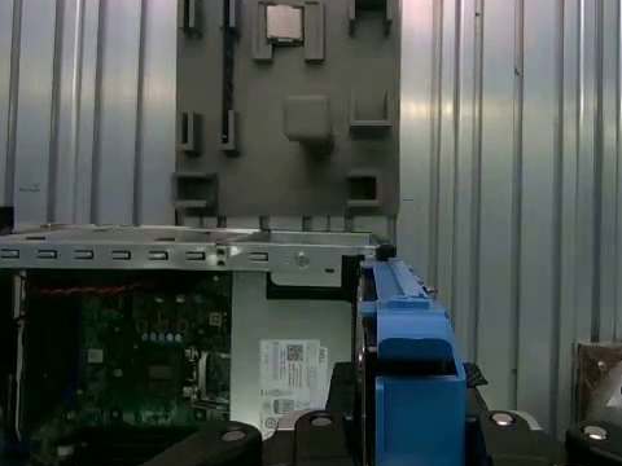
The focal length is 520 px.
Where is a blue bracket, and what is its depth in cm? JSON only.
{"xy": [419, 408], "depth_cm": 11.7}
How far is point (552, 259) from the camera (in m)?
0.493
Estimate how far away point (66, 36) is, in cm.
48.2
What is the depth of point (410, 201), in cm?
48.9
